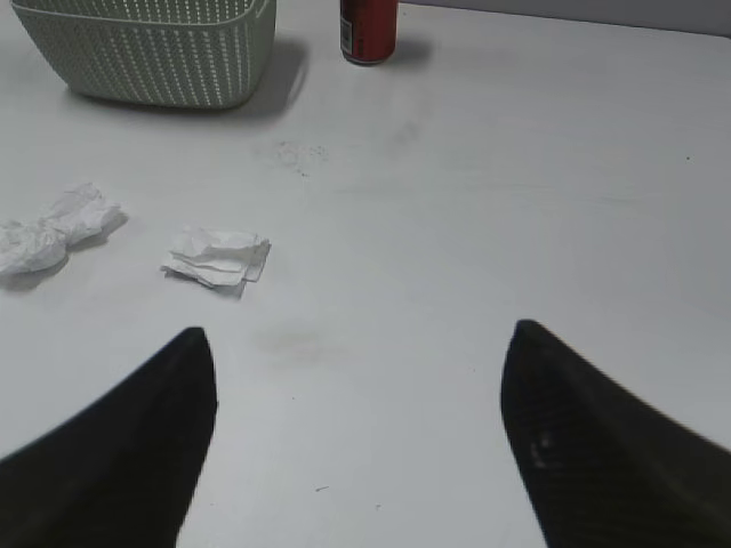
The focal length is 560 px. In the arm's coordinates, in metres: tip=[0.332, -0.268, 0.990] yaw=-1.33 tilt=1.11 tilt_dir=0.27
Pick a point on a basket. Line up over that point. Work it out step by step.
Basket: at (150, 51)
Going straight down, the gripper lands at: (376, 543)
Offset right in the picture: about -0.138 m
Offset up in the picture: about 0.280 m
Picture right, in the arm's axes = (cos(yaw), sin(yaw)) = (cos(-1.33), sin(-1.33)) = (0.238, -0.971)
Picture up, in the arm's axes = (-sin(yaw), cos(yaw)) = (0.971, 0.238)
Move = offset right * picture right + offset up * picture up = -0.138 * (0.238, -0.971) + 0.280 * (0.971, 0.238) = (0.239, 0.201) m
Target = tip + move = (0.332, -0.268) + (0.239, 0.201) = (0.571, -0.067) m
Distance to move = sqrt(0.239^2 + 0.201^2) = 0.312 m
Lined up before the move (within 0.02 m)? 0.312 >= 0.02, so no
